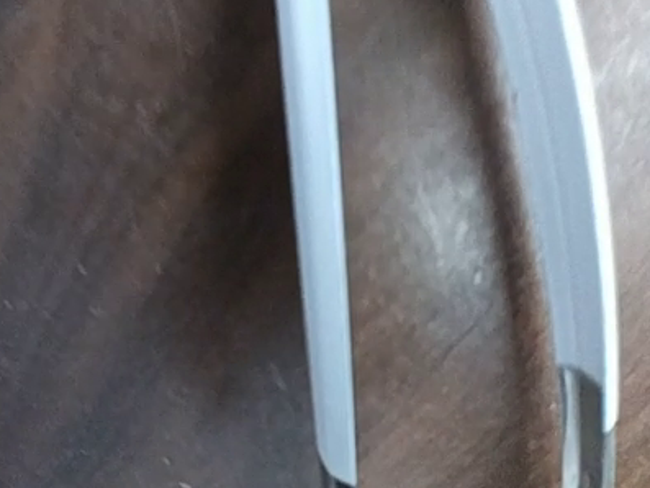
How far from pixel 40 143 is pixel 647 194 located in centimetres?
10.9

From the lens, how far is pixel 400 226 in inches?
3.65

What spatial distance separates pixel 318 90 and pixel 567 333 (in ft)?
0.223

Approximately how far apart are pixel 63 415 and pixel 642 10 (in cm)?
13.6

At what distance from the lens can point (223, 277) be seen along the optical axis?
9.4 centimetres

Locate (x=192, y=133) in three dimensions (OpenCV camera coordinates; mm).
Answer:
(-21, -18, 84)

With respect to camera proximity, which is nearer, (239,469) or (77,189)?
(77,189)

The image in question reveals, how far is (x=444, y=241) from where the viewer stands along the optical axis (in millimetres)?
94

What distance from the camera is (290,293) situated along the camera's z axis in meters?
0.096

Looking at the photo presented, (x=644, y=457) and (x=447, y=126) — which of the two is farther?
(x=644, y=457)

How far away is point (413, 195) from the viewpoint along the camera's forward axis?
9.1cm

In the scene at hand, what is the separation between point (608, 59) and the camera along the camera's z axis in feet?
0.272

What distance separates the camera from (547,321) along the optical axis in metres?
0.102

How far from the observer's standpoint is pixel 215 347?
99mm

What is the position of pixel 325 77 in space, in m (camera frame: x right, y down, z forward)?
(0.000, -0.025, 0.082)

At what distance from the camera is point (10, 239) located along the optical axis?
8.8 centimetres

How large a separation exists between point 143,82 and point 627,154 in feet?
0.275

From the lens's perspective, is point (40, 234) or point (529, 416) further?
point (529, 416)

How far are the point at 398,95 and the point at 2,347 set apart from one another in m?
0.088

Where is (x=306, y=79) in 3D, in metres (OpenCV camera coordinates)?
(-0.003, -0.025, 0.082)

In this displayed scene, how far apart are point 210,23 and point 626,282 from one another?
9.0cm
